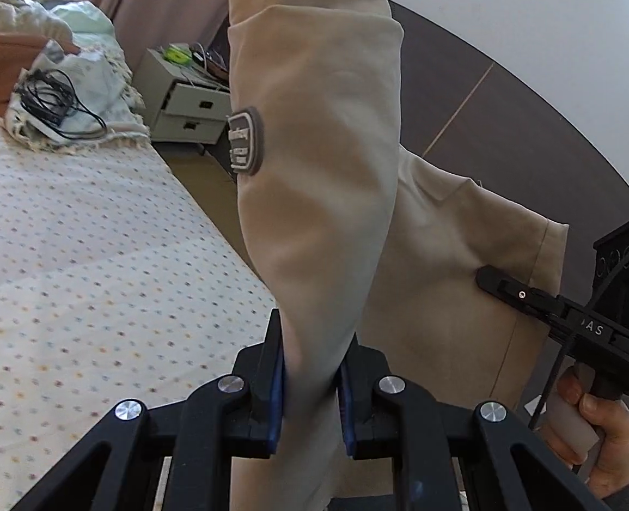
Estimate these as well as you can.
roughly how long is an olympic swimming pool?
50 metres

Calculate the distance from the beige garment at (x=310, y=95) to the spot at (x=368, y=448). A rough figure will do.
0.09m.

Can you tell how far the spot at (x=371, y=256) is from the camera? A rough figure will do.
0.09m.

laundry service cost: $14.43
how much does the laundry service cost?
$14.43

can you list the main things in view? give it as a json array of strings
["beige garment", "bed with dotted sheet", "black cable", "nightstand", "black gripper", "hand"]

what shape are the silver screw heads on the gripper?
they're round, like little discs.

What's the distance to the bed at (x=37, y=236) from the camera position? A rough figure will do.
0.34m.

If I'm looking through this camera, how far away is the beige garment at (x=310, y=95)? A rough figure will do.
0.08m.

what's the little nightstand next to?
the bed

